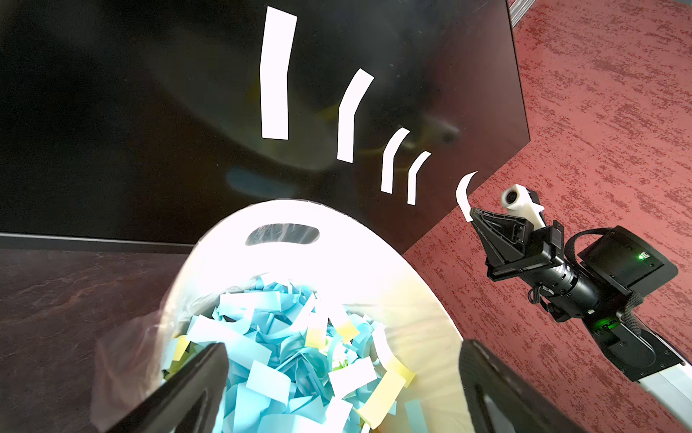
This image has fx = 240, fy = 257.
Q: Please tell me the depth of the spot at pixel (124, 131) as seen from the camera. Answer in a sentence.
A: The range from the camera to the spot at pixel (124, 131) is 15.7 centimetres.
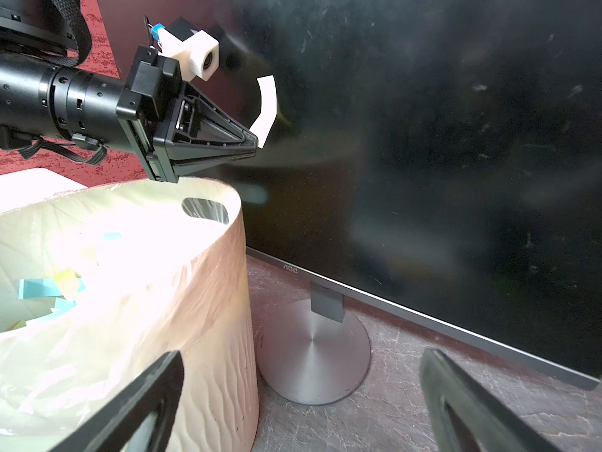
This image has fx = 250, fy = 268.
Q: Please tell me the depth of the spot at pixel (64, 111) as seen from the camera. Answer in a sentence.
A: The range from the camera to the spot at pixel (64, 111) is 18.7 centimetres.
